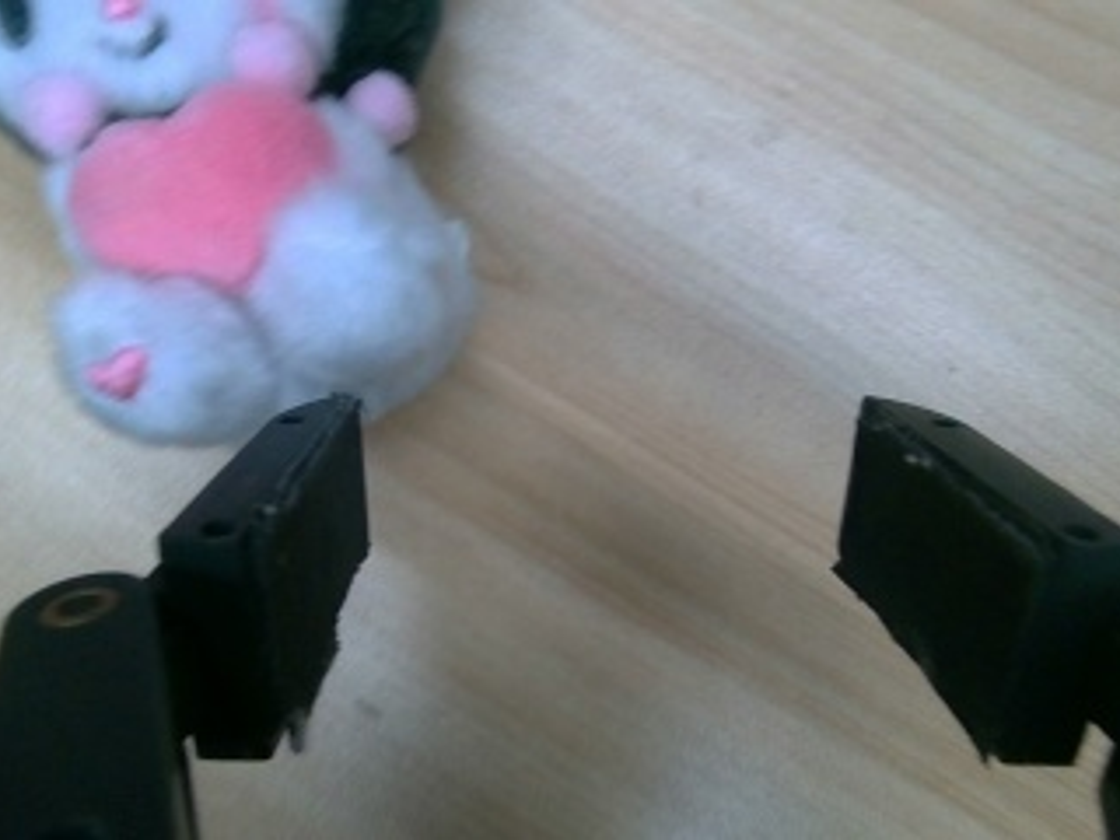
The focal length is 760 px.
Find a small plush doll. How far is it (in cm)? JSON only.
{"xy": [271, 288], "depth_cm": 8.9}
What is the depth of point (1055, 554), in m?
0.064
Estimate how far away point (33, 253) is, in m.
0.138
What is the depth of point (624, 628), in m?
0.137
